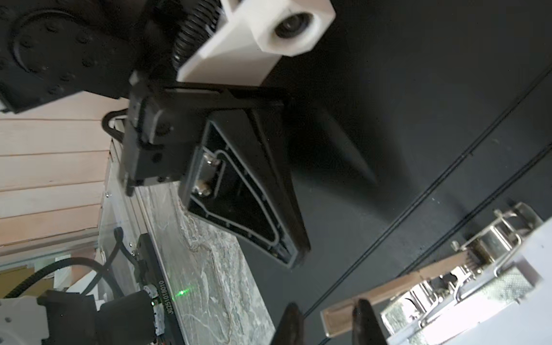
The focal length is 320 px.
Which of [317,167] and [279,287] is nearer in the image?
[317,167]

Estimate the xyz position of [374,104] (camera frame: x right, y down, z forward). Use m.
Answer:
(0.055, -0.036, 0.172)

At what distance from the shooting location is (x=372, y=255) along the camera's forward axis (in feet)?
0.608

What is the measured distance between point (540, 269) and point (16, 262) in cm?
85.7

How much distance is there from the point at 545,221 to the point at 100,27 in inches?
9.19

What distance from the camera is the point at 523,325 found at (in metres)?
0.124

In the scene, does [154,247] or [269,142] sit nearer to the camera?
[269,142]

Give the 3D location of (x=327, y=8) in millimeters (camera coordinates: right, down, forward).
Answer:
(23, -70, 139)

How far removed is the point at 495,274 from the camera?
0.131 meters

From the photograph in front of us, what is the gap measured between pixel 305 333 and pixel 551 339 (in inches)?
6.13

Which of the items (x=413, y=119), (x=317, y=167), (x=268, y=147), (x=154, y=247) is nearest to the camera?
(x=413, y=119)

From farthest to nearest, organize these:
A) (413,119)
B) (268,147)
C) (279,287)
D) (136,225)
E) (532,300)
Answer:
(136,225)
(279,287)
(268,147)
(413,119)
(532,300)

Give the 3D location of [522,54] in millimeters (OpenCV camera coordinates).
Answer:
(99, -44, 112)

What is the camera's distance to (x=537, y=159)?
114 mm

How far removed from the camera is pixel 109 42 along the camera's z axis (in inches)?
7.45

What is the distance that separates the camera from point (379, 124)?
0.171m

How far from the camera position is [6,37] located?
6.80 inches

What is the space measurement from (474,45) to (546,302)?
102 mm

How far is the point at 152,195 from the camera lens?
0.485 m

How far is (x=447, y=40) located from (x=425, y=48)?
1.1 centimetres

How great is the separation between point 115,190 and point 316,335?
0.503 m

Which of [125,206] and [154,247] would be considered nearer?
[154,247]

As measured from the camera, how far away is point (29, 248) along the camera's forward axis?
2.394 feet
